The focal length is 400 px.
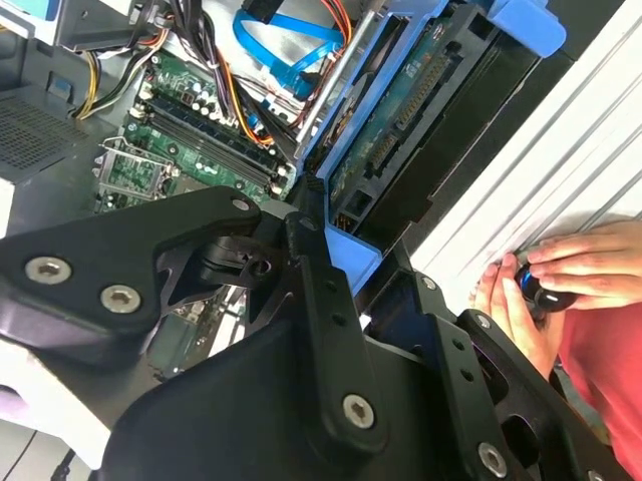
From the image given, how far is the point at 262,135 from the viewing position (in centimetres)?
36.0

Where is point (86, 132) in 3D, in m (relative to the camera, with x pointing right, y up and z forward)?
(-0.217, 0.099, 0.369)

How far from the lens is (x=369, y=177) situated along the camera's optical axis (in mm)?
126

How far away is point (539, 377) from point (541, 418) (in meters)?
0.011

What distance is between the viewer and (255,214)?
0.354ft

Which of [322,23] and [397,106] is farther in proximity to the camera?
[322,23]

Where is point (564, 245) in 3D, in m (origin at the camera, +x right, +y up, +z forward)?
(0.260, -0.007, 0.419)

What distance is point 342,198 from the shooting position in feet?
0.434

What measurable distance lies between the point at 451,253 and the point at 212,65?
327 mm

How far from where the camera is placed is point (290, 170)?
0.398 m

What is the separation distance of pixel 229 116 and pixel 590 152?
36.1cm

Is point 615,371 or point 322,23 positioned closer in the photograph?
point 322,23

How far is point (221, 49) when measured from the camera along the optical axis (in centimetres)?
37.0

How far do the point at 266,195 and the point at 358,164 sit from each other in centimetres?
29.7

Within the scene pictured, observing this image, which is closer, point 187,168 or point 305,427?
point 305,427

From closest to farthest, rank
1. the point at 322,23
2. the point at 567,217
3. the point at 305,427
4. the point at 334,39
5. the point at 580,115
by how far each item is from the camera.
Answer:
the point at 305,427, the point at 334,39, the point at 322,23, the point at 580,115, the point at 567,217

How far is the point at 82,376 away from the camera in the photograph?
0.062m

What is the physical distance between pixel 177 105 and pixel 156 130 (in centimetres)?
3.3

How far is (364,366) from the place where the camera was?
7.2 centimetres

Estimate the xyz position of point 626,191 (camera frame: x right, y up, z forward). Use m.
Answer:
(0.329, 0.050, 0.421)

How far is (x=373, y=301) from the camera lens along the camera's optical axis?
12.9cm

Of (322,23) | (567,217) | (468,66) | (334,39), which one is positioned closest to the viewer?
(468,66)

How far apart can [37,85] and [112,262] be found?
422mm
